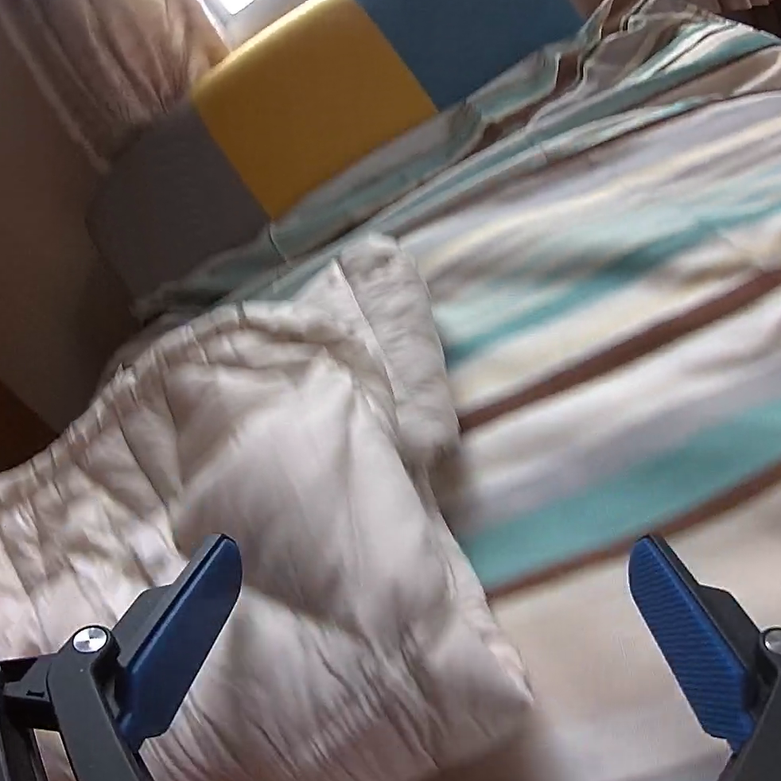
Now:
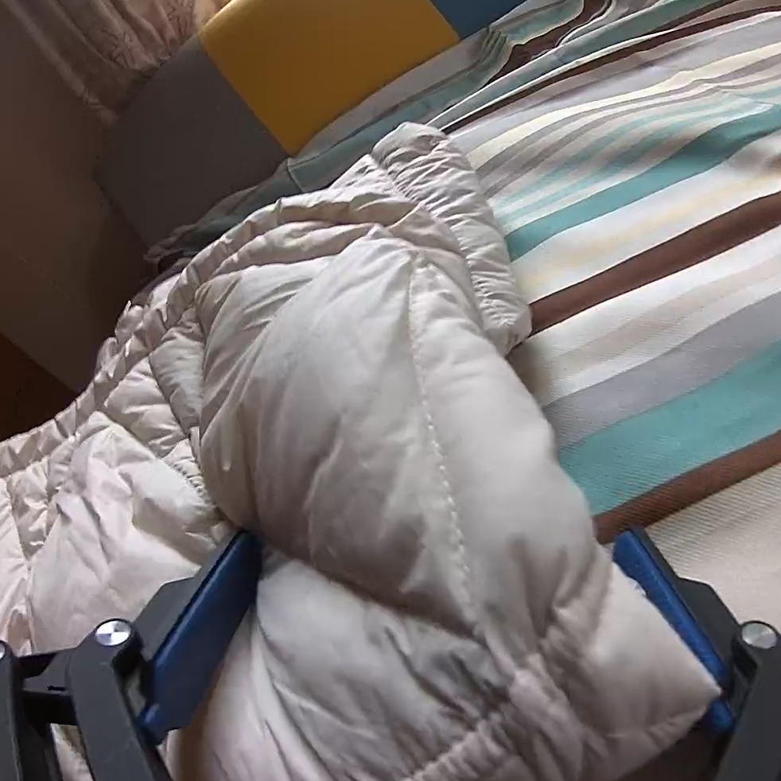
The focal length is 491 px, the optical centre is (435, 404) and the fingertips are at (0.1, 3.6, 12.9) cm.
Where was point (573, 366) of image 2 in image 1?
[490, 468]
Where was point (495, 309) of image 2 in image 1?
[423, 426]
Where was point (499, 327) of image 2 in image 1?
[424, 443]
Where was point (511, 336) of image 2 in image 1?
[436, 449]
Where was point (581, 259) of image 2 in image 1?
[508, 371]
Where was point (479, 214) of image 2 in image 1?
[423, 331]
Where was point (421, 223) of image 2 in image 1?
[363, 353]
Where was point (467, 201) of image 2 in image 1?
[412, 320]
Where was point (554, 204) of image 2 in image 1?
[493, 315]
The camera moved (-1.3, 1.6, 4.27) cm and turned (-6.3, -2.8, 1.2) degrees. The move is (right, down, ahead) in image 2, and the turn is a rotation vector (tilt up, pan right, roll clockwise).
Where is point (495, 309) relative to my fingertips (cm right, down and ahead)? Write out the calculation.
Same point in image 1: (423, 426)
Lens distortion: small
Corrected for the turn = (423, 426) rotated by (6.3, 2.8, -1.2) degrees = (447, 372)
Parallax in y = 372 - 309 = 63 px
Pixels from centre = 372 - 404 = -32 px
Depth = (focal length · move down - pixels from centre · move ahead) / parallax = (491 · 1.6 - (-32) · 4.27) / 63 = (785.6 - (-136.64)) / 63 = 922.24 / 63 = 14.6 cm
Right of the camera = (x - centre x) · depth / focal length = (495 - 435) · 14.6 / 491 = 1.8 cm
Down from the camera = (y - centre y) · depth / focal length = (309 - 404) · 14.6 / 491 = -2.8 cm
From the fingertips = (right, down, depth) - fingertips = (1.8, -2.8, 14.6) - (0.1, 3.6, 12.9) = (1.7, -6.4, 1.7) cm
Between the fingers? no
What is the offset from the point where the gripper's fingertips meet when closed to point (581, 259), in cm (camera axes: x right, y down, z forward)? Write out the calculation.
Same point in image 1: (508, 371)
Lens distortion: too large to triangulate
Depth ≈ 18.2 cm
Right of the camera ≈ 5.8 cm
Down from the camera ≈ -5.7 cm
From the fingertips = (right, down, depth) - fingertips = (5.8, -5.7, 18.2) - (0.1, 3.6, 12.9) = (5.7, -9.3, 5.3) cm
Between the fingers? no
